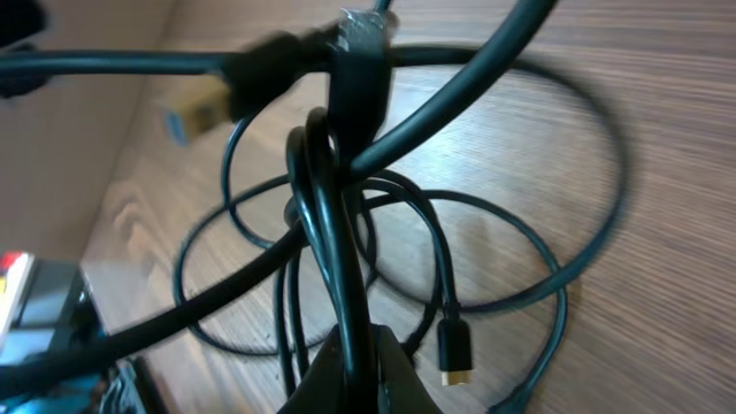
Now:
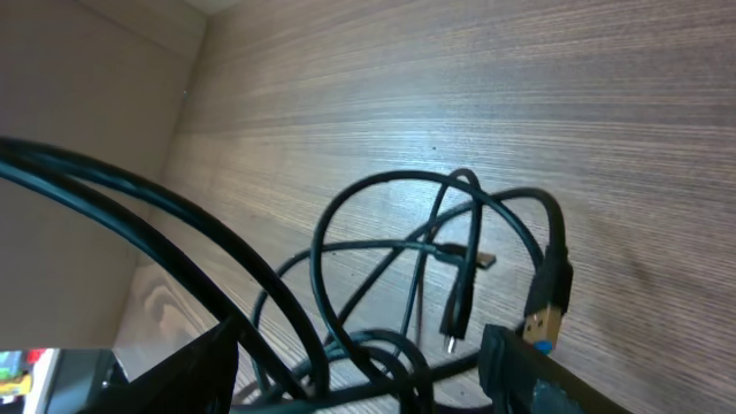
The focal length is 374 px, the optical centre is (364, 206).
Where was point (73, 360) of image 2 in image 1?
[49, 271]
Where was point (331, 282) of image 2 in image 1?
hidden
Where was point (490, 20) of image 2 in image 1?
out of view
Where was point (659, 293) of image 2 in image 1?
[718, 282]
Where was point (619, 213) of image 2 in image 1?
[683, 177]
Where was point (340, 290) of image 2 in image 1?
hidden
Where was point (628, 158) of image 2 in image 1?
[712, 108]
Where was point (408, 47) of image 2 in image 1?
out of view
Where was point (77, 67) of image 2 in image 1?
out of view
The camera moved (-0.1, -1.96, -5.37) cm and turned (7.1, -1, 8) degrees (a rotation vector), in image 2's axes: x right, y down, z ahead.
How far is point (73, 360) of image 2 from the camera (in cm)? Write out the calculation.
Same point in image 1: (49, 271)
Lens distortion: small
With the camera's turn undone = (49, 271) rotated by (-7.1, 1, -8) degrees = (64, 363)
Disparity in x = 64 − 73 = -9 px, too small to triangulate
Estimated depth ≈ 190.1 cm
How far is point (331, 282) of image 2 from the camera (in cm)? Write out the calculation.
Same point in image 1: hidden, so can't triangulate
Estimated depth ≈ 41.1 cm
